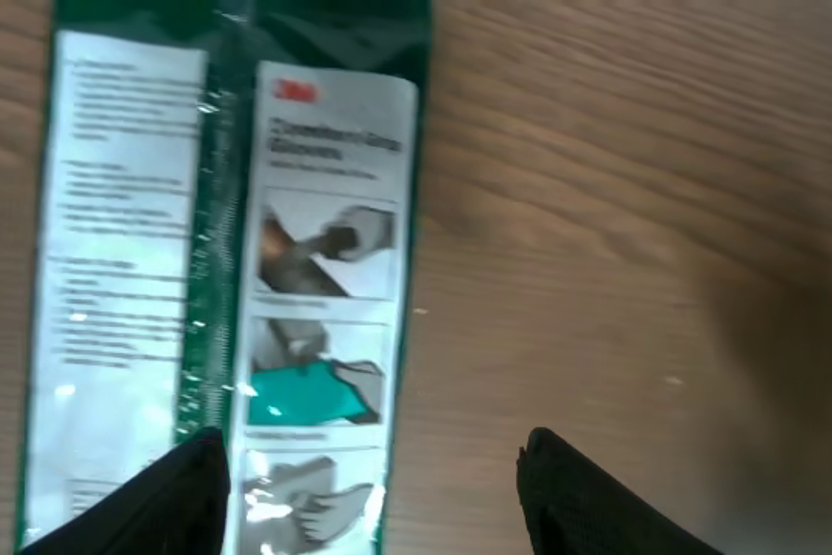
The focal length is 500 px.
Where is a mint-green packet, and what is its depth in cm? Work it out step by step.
Pixel: (234, 117)
Edge pixels: (38, 260), (407, 286)
Apparent size = √((407 - 38)² + (286 - 260)²) = 370 px
Real size ≈ 13.2 cm
Depth = focal length × real size / apparent size = 500 × 13.2 / 370 = 17.8 cm
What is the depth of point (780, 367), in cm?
25.6
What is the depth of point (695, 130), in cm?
24.0
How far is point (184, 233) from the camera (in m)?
0.17
